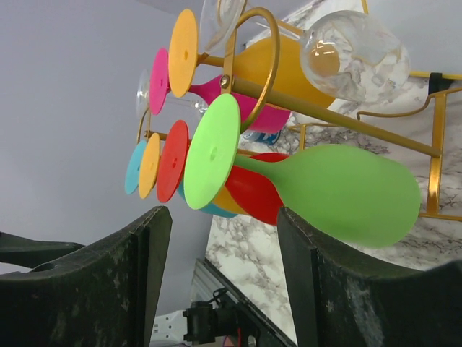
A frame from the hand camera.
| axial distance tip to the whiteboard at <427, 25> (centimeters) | 30.1 |
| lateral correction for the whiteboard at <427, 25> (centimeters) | 26.1 right |
